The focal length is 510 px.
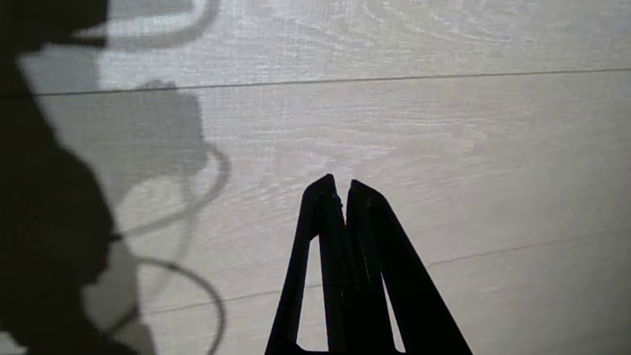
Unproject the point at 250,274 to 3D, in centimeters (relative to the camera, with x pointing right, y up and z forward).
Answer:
(-5.7, -8.4, 43.4)

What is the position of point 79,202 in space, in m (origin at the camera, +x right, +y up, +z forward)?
(-0.165, -0.018, 0.349)

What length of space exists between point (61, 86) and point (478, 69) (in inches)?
12.09

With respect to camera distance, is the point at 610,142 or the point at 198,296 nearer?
the point at 198,296

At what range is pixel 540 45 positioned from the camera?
427 millimetres

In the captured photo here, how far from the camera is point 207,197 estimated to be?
38.3cm

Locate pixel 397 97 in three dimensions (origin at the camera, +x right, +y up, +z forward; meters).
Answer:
(0.063, 0.062, 0.402)

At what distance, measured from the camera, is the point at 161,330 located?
428 millimetres

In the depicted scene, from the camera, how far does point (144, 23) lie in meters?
0.31

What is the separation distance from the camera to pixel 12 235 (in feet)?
1.12

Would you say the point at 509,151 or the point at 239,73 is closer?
the point at 239,73

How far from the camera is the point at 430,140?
1.425 feet

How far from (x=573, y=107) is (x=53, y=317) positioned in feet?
1.59

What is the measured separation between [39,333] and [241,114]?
23.7 cm

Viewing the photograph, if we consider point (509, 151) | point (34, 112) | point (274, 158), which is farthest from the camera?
point (509, 151)

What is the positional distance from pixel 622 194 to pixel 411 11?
36.4 cm

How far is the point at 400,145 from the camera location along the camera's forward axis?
1.392 ft

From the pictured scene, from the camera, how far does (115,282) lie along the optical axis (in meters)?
0.39

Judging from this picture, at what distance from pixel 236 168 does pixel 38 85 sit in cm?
14.0

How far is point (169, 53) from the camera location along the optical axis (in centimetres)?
32.4

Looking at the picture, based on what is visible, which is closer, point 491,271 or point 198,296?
point 198,296

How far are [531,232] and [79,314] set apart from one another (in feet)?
1.47

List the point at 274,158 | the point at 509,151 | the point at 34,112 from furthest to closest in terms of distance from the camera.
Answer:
the point at 509,151 > the point at 274,158 > the point at 34,112
